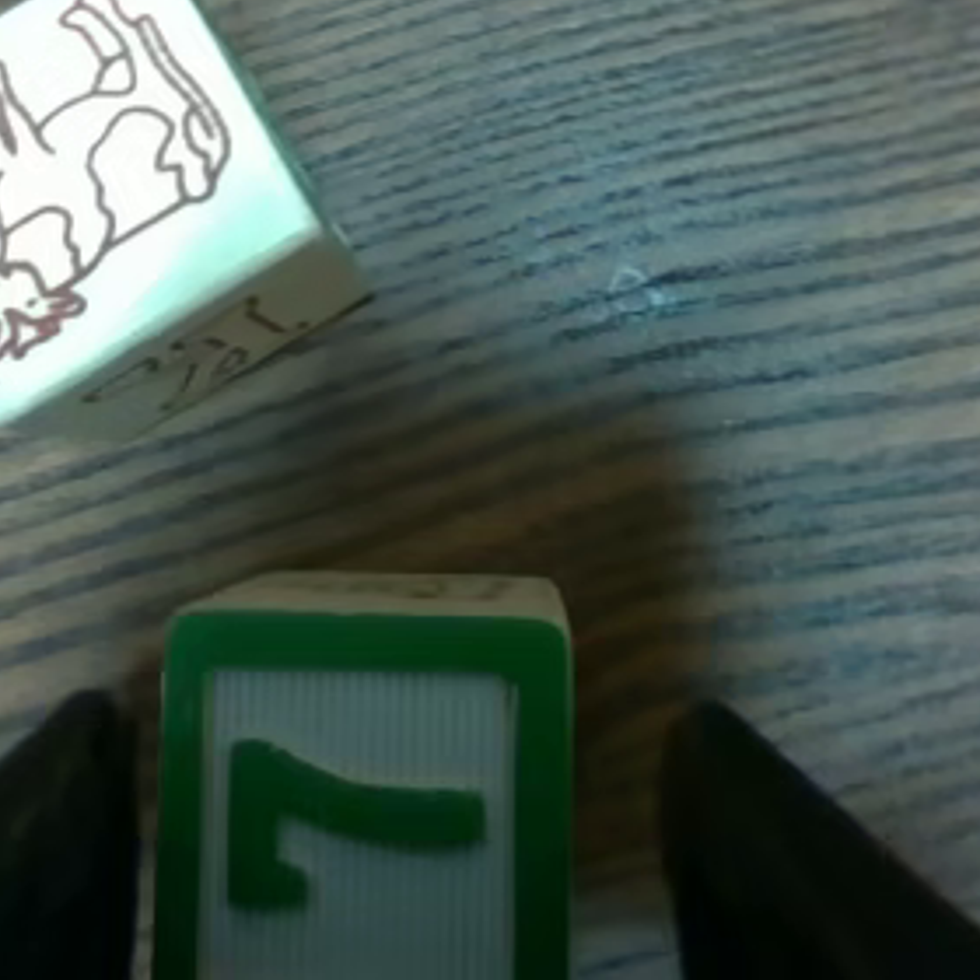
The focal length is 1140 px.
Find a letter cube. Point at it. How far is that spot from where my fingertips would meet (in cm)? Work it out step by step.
Where the fingertips would meet: at (424, 761), depth ≈ 9.5 cm
Letter cube: at (362, 806), depth ≈ 7.5 cm
Ahead = object depth − fingertip depth = 7.5 − 9.5 = -2.0 cm
Right of the fingertips ≈ -0.4 cm
Down from the fingertips ≈ -0.4 cm
Distance = √(ahead² + right² + down²) = √((-2.0)² + (-0.4)² + (-0.4)²) = 2.1 cm
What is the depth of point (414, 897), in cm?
7.5
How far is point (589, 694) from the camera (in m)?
0.109
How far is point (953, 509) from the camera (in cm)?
10.8
